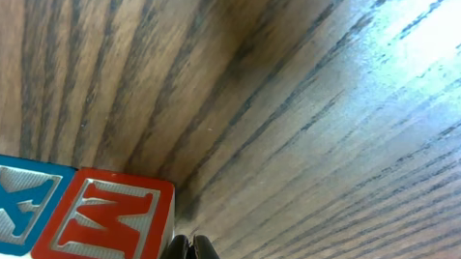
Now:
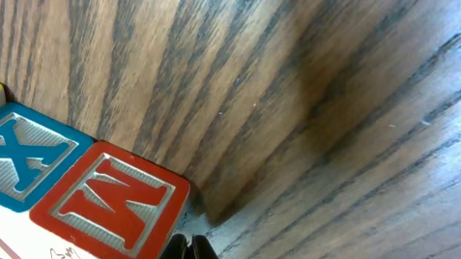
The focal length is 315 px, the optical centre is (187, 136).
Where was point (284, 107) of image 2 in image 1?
[129, 119]
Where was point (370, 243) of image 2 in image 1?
[223, 216]
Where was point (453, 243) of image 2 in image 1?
[276, 210]
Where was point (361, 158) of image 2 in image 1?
[196, 154]
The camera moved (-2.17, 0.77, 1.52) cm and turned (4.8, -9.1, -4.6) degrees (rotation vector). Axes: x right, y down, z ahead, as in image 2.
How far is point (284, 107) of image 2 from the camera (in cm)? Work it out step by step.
Same point in image 1: (129, 119)
Lens distortion: small
Corrected for the turn = (129, 119) rotated by (-4.8, 9.1, 4.6) degrees = (180, 143)
Shift in x = 180 - 284 = -104 px
Pixels from centre = 180 - 187 = -7 px
Depth = (focal length × move right - pixels from centre × move ahead) / shift = (315 × (-2.17) - (-7) × 1.52) / (-104) = (-683.55 - (-10.64)) / (-104) = -672.91 / (-104) = 6.5 cm
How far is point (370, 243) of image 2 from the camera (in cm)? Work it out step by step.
Same point in image 1: (223, 216)
Lens distortion: small
Corrected for the turn = (223, 216) rotated by (-4.8, 9.1, 4.6) degrees = (269, 253)
Shift in x = 269 - 370 = -101 px
Pixels from centre = 269 - 187 = 82 px
Depth = (focal length × move right - pixels from centre × move ahead) / shift = (315 × (-2.17) - 82 × 1.52) / (-101) = (-683.55 - 124.64) / (-101) = -808.19 / (-101) = 8.0 cm
